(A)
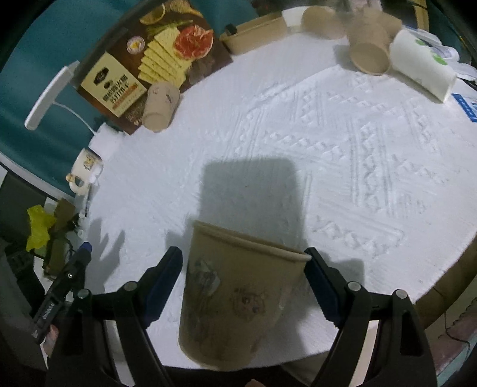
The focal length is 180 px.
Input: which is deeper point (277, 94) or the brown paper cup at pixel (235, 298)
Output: Point (277, 94)
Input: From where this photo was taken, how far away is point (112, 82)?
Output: About 10.6 inches
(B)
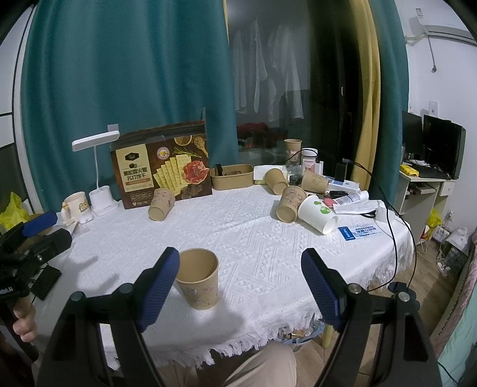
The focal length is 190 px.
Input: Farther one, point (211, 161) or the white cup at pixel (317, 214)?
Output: Point (211, 161)
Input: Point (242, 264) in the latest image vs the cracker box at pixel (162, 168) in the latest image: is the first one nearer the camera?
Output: Yes
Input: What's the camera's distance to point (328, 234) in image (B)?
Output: About 16.1 inches
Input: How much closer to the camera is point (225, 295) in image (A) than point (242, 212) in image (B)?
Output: 17.8 inches
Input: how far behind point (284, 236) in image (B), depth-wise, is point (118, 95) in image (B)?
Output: About 3.5 inches
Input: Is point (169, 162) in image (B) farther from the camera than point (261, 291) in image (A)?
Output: Yes
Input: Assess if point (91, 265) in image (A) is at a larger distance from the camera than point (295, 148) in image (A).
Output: Yes
